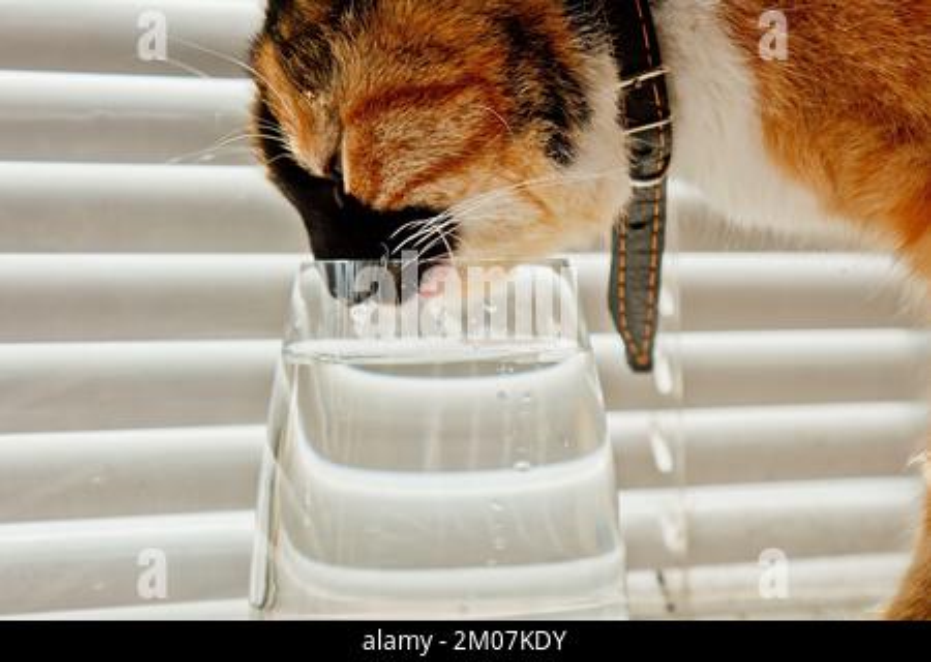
Which is farther away in this picture, pixel [729, 437] or the clear drinking glass seen at [437, 452]? Pixel [729, 437].
For this image, determine the depth of the glass rim seen at [441, 261]. [cm] 44.6 cm.
Need depth of pixel [797, 499] from the camera. [cm] 55.5 cm.
dist the glass rim seen at [441, 261] to the clear drinking glass seen at [437, 452]? [cm] 7.6 cm.
More than 30 cm between the camera and pixel [667, 92]? Reply YES or NO. YES.
